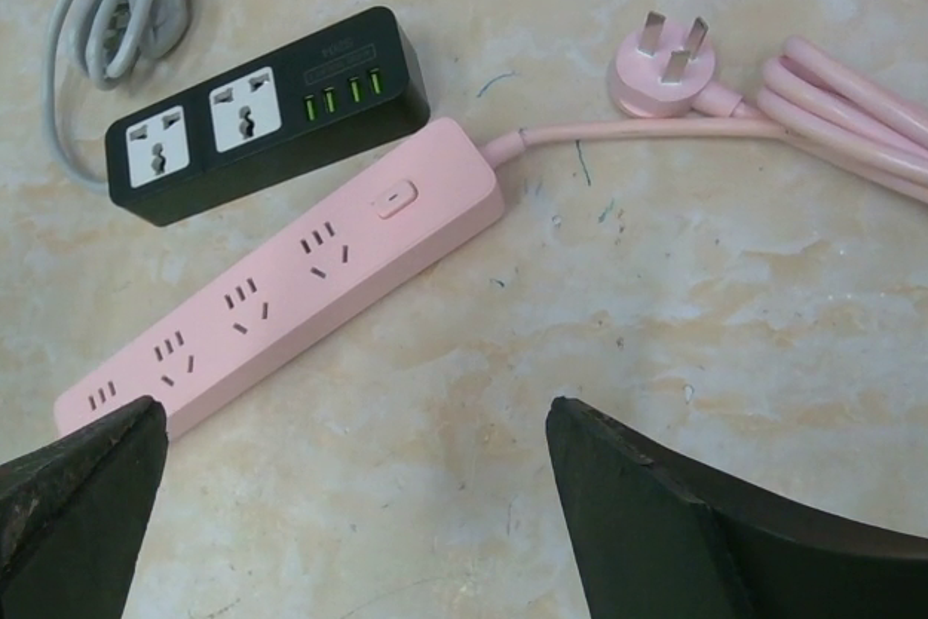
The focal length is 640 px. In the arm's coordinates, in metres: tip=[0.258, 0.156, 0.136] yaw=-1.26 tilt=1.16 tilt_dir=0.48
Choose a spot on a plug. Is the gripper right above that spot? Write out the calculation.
Plug: pixel (662, 86)
Spot straight below the gripper: (471, 446)
Offset right in the image ~ 0.085 m
Offset up in the image ~ 0.132 m
Image right, in the arm's axes = (cos(yaw), sin(yaw)) = (cos(-1.26), sin(-1.26)) = (0.306, -0.952)
Image up, in the arm's axes = (-sin(yaw), cos(yaw)) = (0.952, 0.306)
Move = offset right * image right + offset up * image up = 0.085 * (0.306, -0.952) + 0.132 * (0.952, 0.306) = (0.152, -0.041) m
Target = tip + move = (0.258, 0.156) + (0.152, -0.041) = (0.410, 0.115) m
Length of the move = sqrt(0.152**2 + (-0.041)**2) = 0.157 m
Lined up (within 0.02 m)? 0.157 >= 0.02, so no
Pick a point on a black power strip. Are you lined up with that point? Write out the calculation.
Black power strip: pixel (322, 100)
Spot straight below the gripper: (471, 446)
Offset right in the image ~ -0.053 m
Offset up in the image ~ 0.148 m
Image right, in the arm's axes = (cos(yaw), sin(yaw)) = (cos(-1.26), sin(-1.26)) = (0.306, -0.952)
Image up, in the arm's axes = (-sin(yaw), cos(yaw)) = (0.952, 0.306)
Move = offset right * image right + offset up * image up = -0.053 * (0.306, -0.952) + 0.148 * (0.952, 0.306) = (0.125, 0.096) m
Target = tip + move = (0.258, 0.156) + (0.125, 0.096) = (0.383, 0.252) m
Length of the move = sqrt(0.125**2 + 0.096**2) = 0.158 m
Lined up (within 0.02 m)? 0.158 >= 0.02, so no
